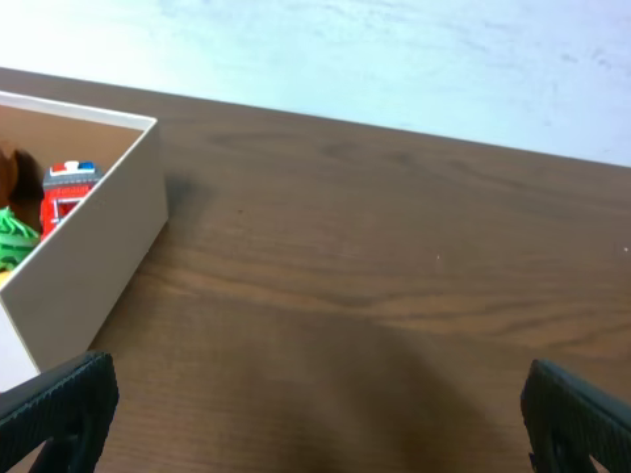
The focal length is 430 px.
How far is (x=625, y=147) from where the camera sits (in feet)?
1.954

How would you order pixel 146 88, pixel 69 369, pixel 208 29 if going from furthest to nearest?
pixel 146 88 → pixel 208 29 → pixel 69 369

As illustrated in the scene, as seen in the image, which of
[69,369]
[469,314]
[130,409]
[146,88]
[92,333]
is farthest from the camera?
[146,88]

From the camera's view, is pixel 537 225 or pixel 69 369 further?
pixel 537 225

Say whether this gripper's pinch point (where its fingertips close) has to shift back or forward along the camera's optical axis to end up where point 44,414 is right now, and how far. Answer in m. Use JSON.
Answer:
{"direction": "back", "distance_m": 0.022}

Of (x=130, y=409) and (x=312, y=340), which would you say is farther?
(x=312, y=340)

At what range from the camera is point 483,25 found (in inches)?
19.95

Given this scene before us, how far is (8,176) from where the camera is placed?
0.314 metres

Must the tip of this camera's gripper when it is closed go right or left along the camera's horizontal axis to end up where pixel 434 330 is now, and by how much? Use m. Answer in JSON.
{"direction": "right", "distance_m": 0.096}

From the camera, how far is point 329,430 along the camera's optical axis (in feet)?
0.886

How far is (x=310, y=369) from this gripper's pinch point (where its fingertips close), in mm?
214

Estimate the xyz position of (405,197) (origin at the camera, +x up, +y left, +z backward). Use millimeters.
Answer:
(43, -101, -478)

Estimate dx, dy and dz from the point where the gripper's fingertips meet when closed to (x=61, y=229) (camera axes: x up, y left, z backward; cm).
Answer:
(3.8, 13.6, -13.3)

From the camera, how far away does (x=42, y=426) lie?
7.3 centimetres

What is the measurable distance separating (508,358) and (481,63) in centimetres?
37.9

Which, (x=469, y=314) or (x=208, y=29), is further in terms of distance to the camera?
(x=208, y=29)

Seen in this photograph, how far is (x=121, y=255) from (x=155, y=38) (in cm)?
36.2

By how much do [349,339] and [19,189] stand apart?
321mm

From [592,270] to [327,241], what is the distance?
0.879 feet

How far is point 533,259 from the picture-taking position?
426mm

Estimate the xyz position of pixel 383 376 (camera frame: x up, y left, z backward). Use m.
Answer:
(-0.100, -0.048, -0.304)

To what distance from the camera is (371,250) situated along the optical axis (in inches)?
15.90

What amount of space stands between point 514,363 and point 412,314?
0.277 ft

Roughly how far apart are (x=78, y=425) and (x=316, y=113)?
55.6cm

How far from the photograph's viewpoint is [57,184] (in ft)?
1.002

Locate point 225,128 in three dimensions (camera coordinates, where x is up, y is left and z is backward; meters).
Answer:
(0.138, 0.114, -0.541)

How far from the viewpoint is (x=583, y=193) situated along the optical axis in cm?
54.0
